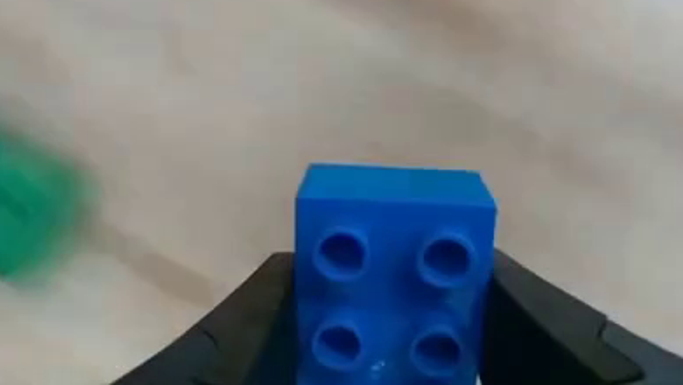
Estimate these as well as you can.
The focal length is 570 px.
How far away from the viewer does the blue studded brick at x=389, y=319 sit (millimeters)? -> About 95 millimetres.
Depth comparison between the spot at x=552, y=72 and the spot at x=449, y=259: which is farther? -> The spot at x=552, y=72.
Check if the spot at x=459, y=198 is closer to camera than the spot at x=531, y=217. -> Yes.
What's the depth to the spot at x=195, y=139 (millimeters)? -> About 160 millimetres.
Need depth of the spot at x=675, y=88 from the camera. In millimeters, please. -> About 142 millimetres.
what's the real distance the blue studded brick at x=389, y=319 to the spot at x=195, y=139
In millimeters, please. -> About 89 millimetres.
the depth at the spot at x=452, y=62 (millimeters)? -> About 147 millimetres.
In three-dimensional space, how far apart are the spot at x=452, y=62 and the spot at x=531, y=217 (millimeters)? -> About 46 millimetres.
